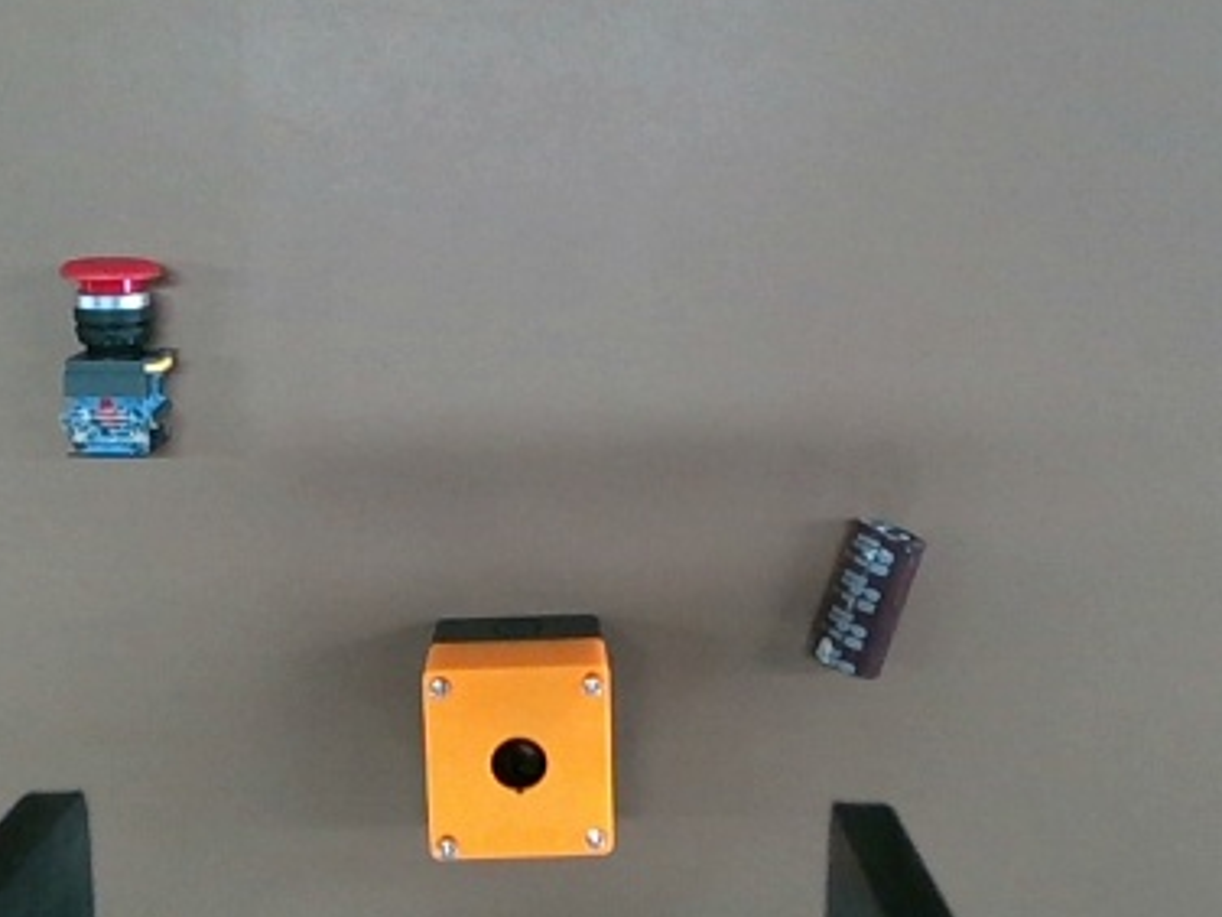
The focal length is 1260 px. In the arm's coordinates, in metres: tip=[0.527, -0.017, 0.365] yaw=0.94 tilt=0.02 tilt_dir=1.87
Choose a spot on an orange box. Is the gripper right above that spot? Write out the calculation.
Orange box: pixel (515, 687)
Where the gripper would land: (511, 428)
Offset right in the image ≈ 0.001 m
Offset up in the image ≈ -0.092 m
Image right, in the arm's axes = (cos(yaw), sin(yaw)) = (cos(0.94), sin(0.94)) = (0.590, 0.808)
Image up, in the arm's axes = (-sin(yaw), cos(yaw)) = (-0.808, 0.590)
Move = offset right × image right + offset up × image up = 0.001 × (0.590, 0.808) + (-0.092) × (-0.808, 0.590) = (0.075, -0.053) m
Target = tip + move = (0.527, -0.017) + (0.075, -0.053) = (0.602, -0.070) m
Length of the move = √(0.075² + (-0.053)²) = 0.092 m
Lined up (within 0.02 m)? 0.092 ≥ 0.02, so no
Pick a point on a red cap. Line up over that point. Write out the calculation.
Red cap: pixel (102, 274)
Where the gripper would land: (511, 428)
Offset right in the image ≈ -0.157 m
Offset up in the image ≈ 0.067 m
Image right, in the arm's axes = (cos(yaw), sin(yaw)) = (cos(0.94), sin(0.94)) = (0.590, 0.808)
Image up, in the arm's axes = (-sin(yaw), cos(yaw)) = (-0.808, 0.590)
Move = offset right × image right + offset up × image up = -0.157 × (0.590, 0.808) + 0.067 × (-0.808, 0.590) = (-0.147, -0.087) m
Target = tip + move = (0.527, -0.017) + (-0.147, -0.087) = (0.380, -0.104) m
Length of the move = √((-0.147)² + (-0.087)²) = 0.171 m
Lined up already (within 0.02 m)? 0.171 ≥ 0.02, so no
